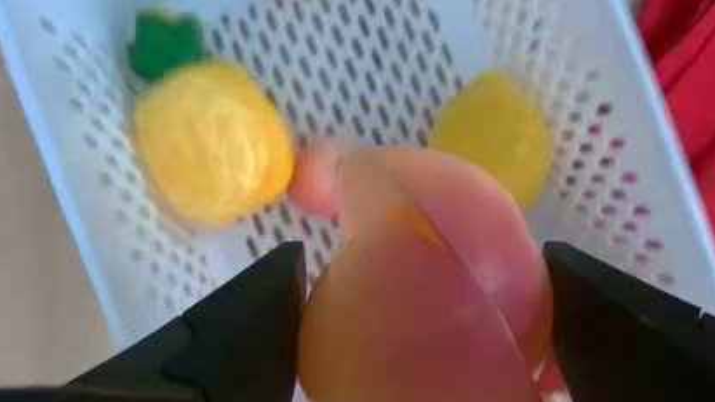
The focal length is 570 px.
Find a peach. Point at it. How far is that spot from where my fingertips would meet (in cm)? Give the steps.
Where the fingertips would meet: pixel (437, 266), depth ≈ 10.9 cm
Peach: pixel (430, 301), depth ≈ 8.3 cm
Ahead = object depth - fingertip depth = 8.3 - 10.9 = -2.6 cm
Right of the fingertips ≈ -0.3 cm
Down from the fingertips ≈ 0.1 cm
Distance = √(ahead² + right² + down²) = √((-2.6)² + (-0.3)² + 0.1²) = 2.6 cm
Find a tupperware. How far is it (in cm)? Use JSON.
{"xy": [621, 173], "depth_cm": 17.4}
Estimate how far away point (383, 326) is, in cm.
8.4
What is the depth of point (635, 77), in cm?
15.4
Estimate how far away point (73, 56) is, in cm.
15.9
